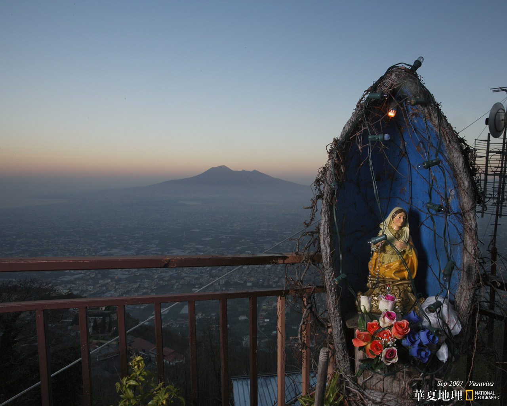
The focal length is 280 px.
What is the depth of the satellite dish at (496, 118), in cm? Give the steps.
Edges: (498, 102), (493, 137)
Physical size ≈ 31.1 cm
Apparent size = √((498 - 493)² + (137 - 102)²) = 35 px
Depth = focal length × physical size / apparent size = 280 × 31.1 / 35 = 248.8 cm
